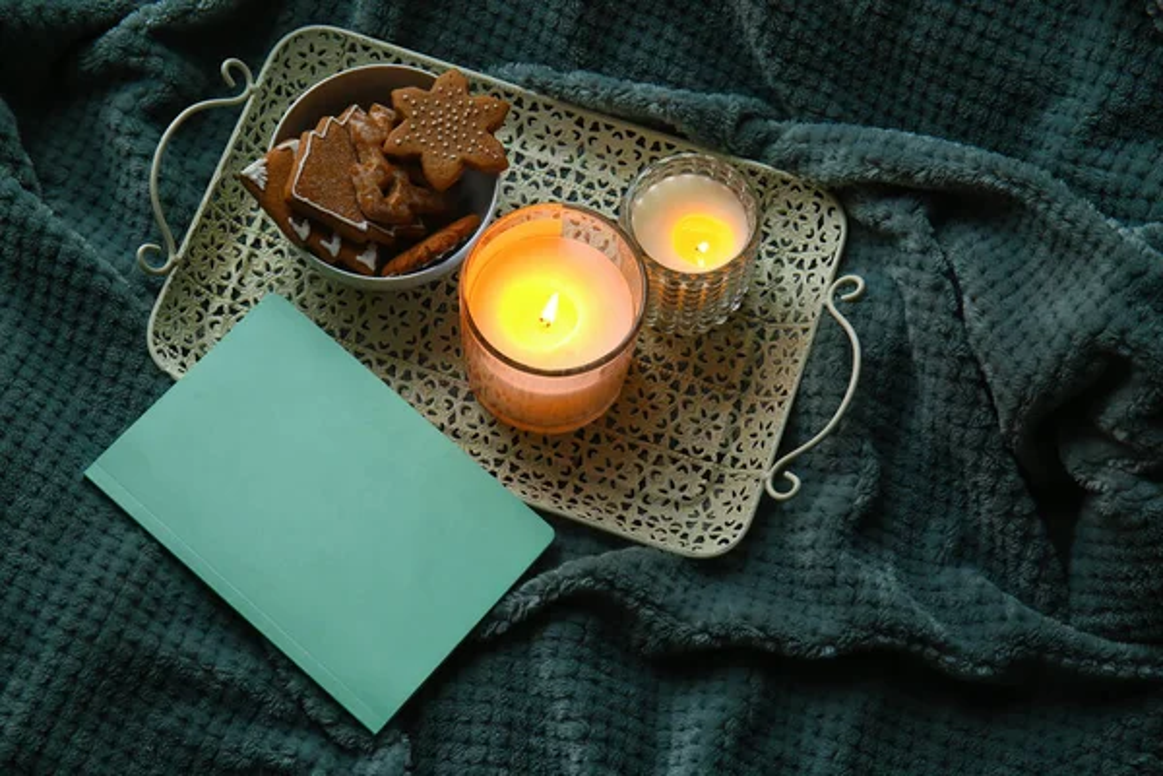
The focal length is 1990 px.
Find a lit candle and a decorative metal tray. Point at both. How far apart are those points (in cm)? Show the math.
Lit candle: pixel (551, 317), depth ≈ 106.1 cm
Decorative metal tray: pixel (411, 336), depth ≈ 109.9 cm
Difference in the image plane ≈ 7.8 cm
Depth difference = 109.9 - 106.1 = 3.8 cm
Distance = sqrt(difference in the image plane^2 + depth difference^2) = sqrt(7.8^2 + 3.8^2) = 8.7 cm
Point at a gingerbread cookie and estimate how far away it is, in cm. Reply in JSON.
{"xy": [297, 226], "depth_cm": 105.0}
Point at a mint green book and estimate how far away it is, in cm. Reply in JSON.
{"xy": [322, 509], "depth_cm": 105.8}
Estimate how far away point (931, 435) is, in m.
1.093
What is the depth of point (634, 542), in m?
1.078
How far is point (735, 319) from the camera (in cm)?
110.3
